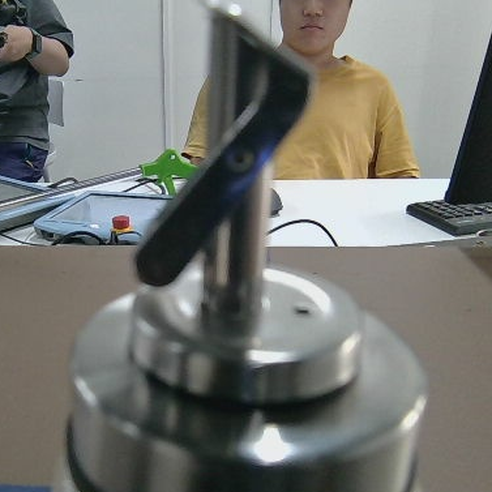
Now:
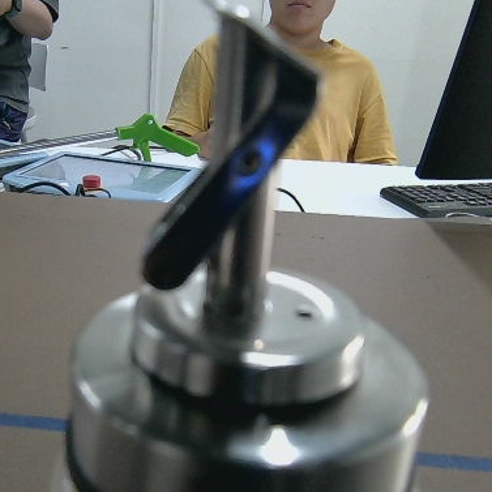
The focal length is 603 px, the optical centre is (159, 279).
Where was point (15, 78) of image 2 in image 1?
[35, 118]
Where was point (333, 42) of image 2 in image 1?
[346, 58]
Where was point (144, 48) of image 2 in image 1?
[156, 75]
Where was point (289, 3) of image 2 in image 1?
[301, 26]
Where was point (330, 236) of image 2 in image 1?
[365, 271]
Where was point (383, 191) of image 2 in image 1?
[408, 208]
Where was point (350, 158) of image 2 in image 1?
[371, 172]
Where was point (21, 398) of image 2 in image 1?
hidden
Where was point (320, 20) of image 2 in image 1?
[332, 39]
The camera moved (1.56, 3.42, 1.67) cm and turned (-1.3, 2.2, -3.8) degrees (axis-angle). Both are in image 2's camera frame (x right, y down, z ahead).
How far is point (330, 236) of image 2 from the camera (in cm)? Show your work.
In image 1: (365, 271)
Lens distortion: small
Without the rotation = (365, 271) rotated by (1.3, -2.2, 3.8) degrees = (340, 270)
Shift in y = 270 - 236 = 34 px
Pixels from centre = 270 - 279 = -9 px
Depth = (focal length · move down - pixels from centre · move ahead) / shift = (603 · 3.42 - (-9) · 1.67) / 34 = (2062.26 - (-15.03)) / 34 = 2077.29 / 34 = 61.1 cm
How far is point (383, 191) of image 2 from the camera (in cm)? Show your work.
In image 1: (408, 208)
Lens distortion: small
Without the rotation = (408, 208) rotated by (1.3, -2.2, 3.8) degrees = (386, 211)
Shift in y = 211 - 191 = 20 px
Pixels from centre = 211 - 279 = -68 px
Depth = (focal length · move down - pixels from centre · move ahead) / shift = (603 · 3.42 - (-68) · 1.67) / 20 = (2062.26 - (-113.56)) / 20 = 2175.82 / 20 = 108.8 cm
